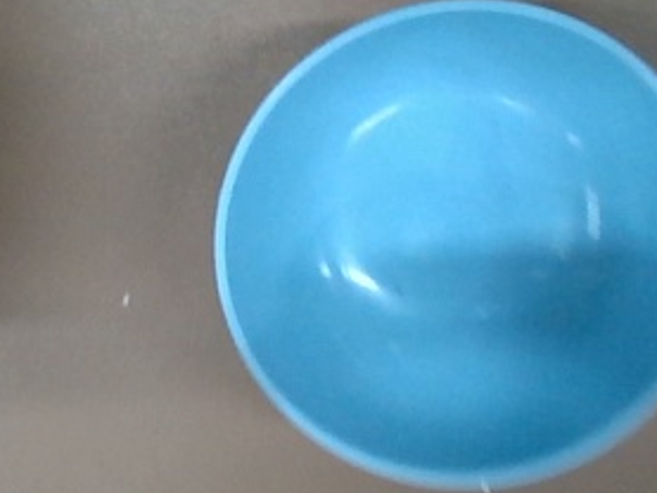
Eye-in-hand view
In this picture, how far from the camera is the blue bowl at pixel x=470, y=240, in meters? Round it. 0.28 meters
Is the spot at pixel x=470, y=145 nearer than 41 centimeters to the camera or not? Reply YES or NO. YES
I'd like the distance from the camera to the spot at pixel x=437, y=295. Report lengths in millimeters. 284 millimeters
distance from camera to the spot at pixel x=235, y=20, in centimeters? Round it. 28 centimeters
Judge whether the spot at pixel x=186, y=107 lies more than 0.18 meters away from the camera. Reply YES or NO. YES
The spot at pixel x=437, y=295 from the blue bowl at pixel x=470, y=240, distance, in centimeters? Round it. 2 centimeters
